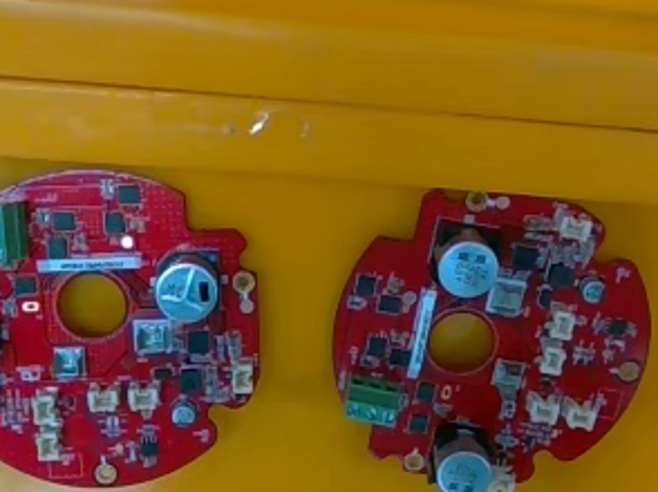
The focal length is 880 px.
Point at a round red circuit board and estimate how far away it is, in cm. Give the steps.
Pixel: (567, 343)
Edges: (334, 338), (644, 355)
Apparent span = sqrt((644 - 334)^2 + (355 - 338)^2) = 310 px
Real span: about 9.0 cm
Depth = focal length * real span / apparent span = 880 * 9.0 / 310 = 25.5 cm
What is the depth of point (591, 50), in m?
0.171
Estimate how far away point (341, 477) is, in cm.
28.0
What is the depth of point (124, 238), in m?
0.241
